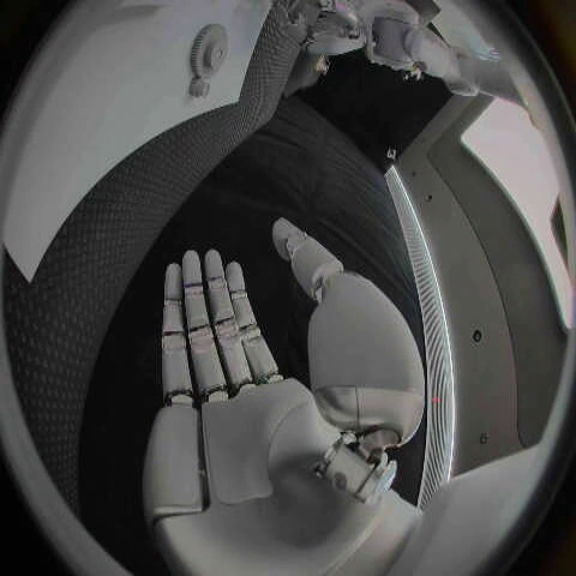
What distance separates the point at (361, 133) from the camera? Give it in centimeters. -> 206.4 centimeters
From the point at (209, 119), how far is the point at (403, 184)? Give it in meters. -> 3.034 meters
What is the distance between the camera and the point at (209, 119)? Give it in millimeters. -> 201 millimeters
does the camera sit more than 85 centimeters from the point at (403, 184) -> yes
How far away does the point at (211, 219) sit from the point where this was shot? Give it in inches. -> 24.8 inches
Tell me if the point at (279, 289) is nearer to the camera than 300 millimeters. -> no
